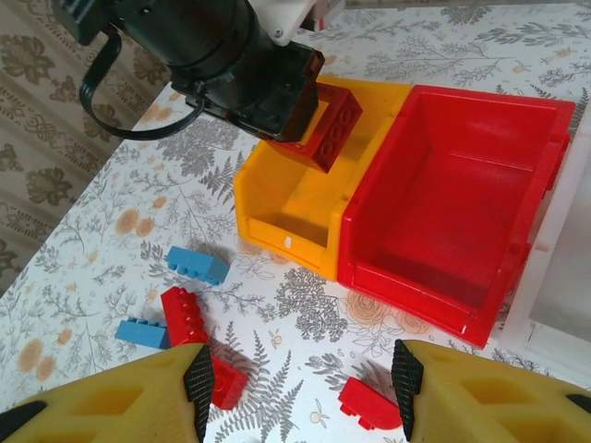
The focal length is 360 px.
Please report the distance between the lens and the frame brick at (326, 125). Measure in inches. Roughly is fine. 11
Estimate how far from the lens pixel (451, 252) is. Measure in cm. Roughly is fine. 31
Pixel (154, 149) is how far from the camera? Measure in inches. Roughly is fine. 22
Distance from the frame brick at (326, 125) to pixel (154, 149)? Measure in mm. 377
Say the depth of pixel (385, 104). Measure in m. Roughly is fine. 0.33
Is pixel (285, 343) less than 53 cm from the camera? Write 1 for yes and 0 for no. 1
